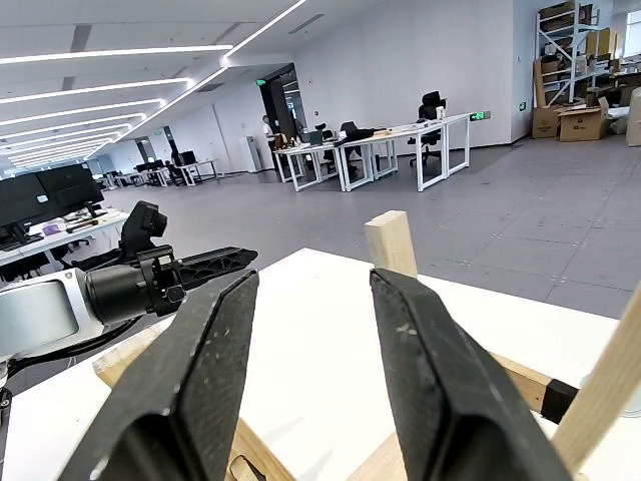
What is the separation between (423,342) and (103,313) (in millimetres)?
305

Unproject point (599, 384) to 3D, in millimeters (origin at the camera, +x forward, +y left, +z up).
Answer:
(115, -108, -47)

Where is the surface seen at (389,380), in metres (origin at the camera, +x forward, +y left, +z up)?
(0.077, -0.018, -0.030)

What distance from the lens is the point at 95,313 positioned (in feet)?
0.897

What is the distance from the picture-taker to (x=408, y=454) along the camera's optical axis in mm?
67

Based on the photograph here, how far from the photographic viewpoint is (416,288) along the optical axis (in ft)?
0.240

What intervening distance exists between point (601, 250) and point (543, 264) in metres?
0.333

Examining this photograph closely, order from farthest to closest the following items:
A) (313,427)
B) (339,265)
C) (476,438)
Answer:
(339,265), (313,427), (476,438)

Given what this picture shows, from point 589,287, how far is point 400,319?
192.6 centimetres

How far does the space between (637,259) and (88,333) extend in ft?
7.492

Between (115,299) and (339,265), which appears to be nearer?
(115,299)

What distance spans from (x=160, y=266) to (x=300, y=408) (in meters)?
0.242

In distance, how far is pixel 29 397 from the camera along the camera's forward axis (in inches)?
21.33

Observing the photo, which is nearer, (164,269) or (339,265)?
(164,269)

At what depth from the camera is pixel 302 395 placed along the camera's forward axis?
0.404 metres

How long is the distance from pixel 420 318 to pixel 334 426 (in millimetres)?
336

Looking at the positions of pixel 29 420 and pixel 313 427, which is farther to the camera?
pixel 29 420

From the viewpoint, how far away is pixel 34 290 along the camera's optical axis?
246 mm

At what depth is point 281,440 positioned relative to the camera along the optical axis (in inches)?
13.88

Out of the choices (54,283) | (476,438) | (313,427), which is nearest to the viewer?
(476,438)

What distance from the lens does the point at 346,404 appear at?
0.372 metres

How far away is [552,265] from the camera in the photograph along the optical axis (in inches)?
67.24

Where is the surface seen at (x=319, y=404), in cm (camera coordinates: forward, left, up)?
(38.3, -0.5, -18.1)
